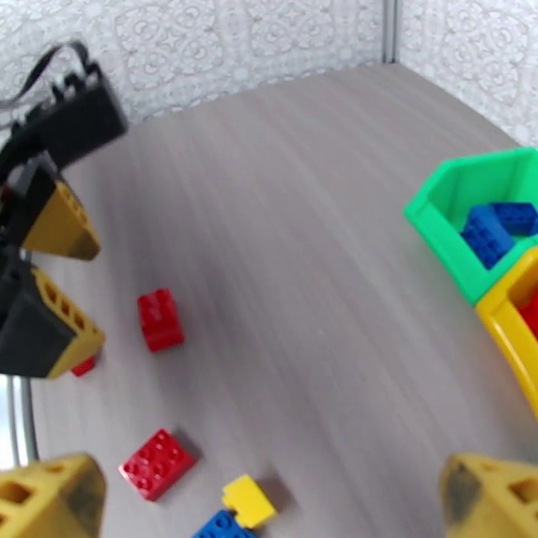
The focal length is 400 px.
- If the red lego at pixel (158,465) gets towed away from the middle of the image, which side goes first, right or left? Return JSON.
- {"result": "left"}
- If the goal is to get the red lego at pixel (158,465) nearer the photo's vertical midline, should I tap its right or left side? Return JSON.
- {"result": "left"}
